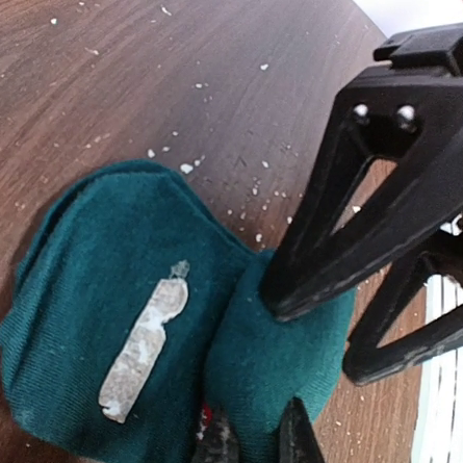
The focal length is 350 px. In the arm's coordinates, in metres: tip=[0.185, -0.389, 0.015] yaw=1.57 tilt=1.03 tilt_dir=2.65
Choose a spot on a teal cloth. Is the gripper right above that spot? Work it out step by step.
Teal cloth: at (131, 220)
Going straight down, the gripper lands at: (258, 413)
Error right in the picture ≈ -0.041 m
Error up in the picture ≈ 0.054 m
Picture right, in the arm's axes = (cos(yaw), sin(yaw)) = (cos(1.57), sin(1.57)) = (0.001, 1.000)
Picture up, in the arm's axes = (-sin(yaw), cos(yaw)) = (-1.000, 0.001)
Move = error right × picture right + error up × picture up = -0.041 × (0.001, 1.000) + 0.054 × (-1.000, 0.001) = (-0.054, -0.041) m
Goal = tip + move = (0.185, -0.389) + (-0.054, -0.041) = (0.131, -0.430) m
Distance to move = √((-0.054)² + (-0.041)²) = 0.068 m
Lined up (within 0.02 m)? 0.068 ≥ 0.02, so no
